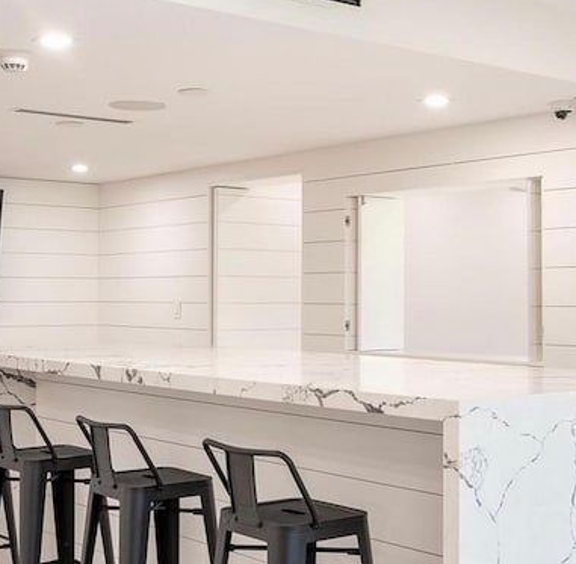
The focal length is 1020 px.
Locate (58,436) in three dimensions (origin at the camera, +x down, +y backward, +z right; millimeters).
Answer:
(670, -4419, -998)

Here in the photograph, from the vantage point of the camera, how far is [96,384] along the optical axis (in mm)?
4178

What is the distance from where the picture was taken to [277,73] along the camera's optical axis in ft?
13.2

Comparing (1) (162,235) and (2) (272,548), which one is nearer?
(2) (272,548)

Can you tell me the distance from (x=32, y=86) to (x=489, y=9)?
1903 mm

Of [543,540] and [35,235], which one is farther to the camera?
[35,235]

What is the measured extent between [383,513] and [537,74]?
1997 mm

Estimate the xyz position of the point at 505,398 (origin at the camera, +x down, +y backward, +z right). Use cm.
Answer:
(27, -235, 50)

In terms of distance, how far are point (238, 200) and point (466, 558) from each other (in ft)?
16.3

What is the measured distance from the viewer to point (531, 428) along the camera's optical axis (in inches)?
95.8

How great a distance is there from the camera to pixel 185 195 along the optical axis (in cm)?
712

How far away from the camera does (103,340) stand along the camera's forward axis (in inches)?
311

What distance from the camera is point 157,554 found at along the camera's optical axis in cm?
336

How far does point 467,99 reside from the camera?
456cm

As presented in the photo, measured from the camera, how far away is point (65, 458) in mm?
3547

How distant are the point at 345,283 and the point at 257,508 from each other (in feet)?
11.1

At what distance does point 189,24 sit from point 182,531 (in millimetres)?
1822

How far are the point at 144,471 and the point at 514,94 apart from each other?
2.35 m

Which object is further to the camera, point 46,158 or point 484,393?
point 46,158

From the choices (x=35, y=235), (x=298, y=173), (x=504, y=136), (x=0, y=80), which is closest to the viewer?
(x=0, y=80)

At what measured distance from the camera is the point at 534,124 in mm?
4945

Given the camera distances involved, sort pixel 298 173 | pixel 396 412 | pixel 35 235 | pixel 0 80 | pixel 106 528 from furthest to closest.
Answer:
pixel 35 235
pixel 298 173
pixel 0 80
pixel 106 528
pixel 396 412

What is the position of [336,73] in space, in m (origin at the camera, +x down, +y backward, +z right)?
(-0.82, -4.04, 0.19)
